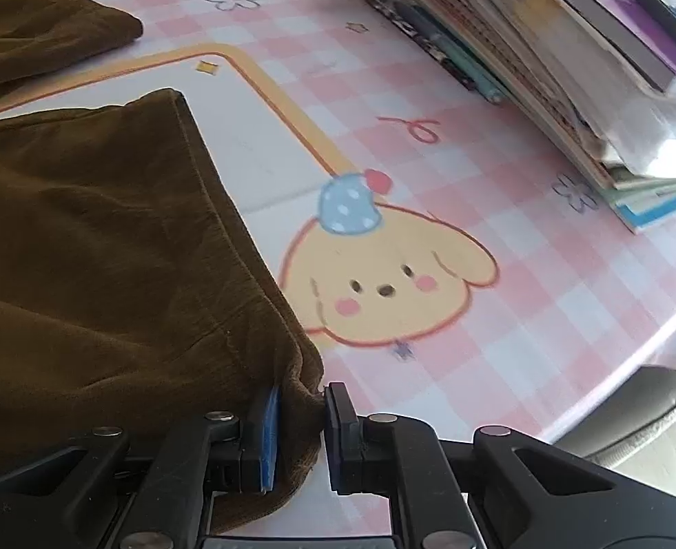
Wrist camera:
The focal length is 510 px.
**in the picture how much farther away the spot at [393, 97] is than the spot at [41, 213]**
Around 12.4 centimeters.

**in the picture how much farther away the spot at [17, 39] is than the spot at [439, 485]**
Around 18.1 centimeters.

**What's the range from the camera to the spot at [300, 333]?**
Around 15.3 centimeters.

